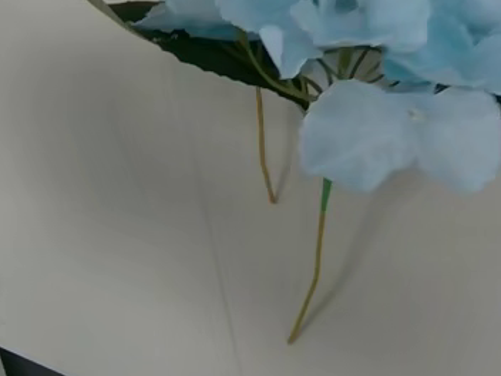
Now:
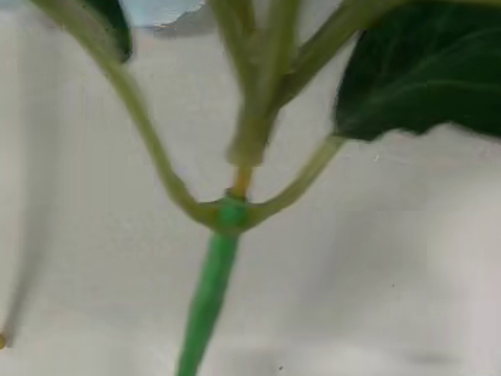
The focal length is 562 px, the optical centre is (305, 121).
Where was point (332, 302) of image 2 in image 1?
[392, 195]
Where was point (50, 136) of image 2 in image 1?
[296, 123]
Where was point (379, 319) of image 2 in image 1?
[409, 204]
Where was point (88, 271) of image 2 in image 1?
[306, 175]
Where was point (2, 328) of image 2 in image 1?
[274, 195]
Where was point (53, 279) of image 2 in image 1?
[293, 177]
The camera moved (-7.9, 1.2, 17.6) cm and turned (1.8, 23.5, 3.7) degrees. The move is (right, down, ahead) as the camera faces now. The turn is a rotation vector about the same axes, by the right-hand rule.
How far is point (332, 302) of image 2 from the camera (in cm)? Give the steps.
In image 1: (392, 195)
Lens distortion: small
Without the rotation = (392, 195) rotated by (-1.8, -23.5, -3.7) degrees = (163, 217)
Disparity in x = 163 − 332 = -169 px
Pixels from centre = 163 − 305 = -142 px
Depth = (focal length × move right − pixels from centre × move ahead) / disparity = (562 × (-7.9) − (-142) × 17.6) / (-169) = (-4439.8 − (-2499.2)) / (-169) = -1940.6 / (-169) = 11.5 cm
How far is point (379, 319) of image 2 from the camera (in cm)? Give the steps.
In image 1: (409, 204)
Lens distortion: small
Without the rotation = (409, 204) rotated by (-1.8, -23.5, -3.7) degrees = (181, 224)
Disparity in x = 181 − 379 = -198 px
Pixels from centre = 181 − 305 = -124 px
Depth = (focal length × move right − pixels from centre × move ahead) / disparity = (562 × (-7.9) − (-124) × 17.6) / (-198) = (-4439.8 − (-2182.4)) / (-198) = -2257.4 / (-198) = 11.4 cm
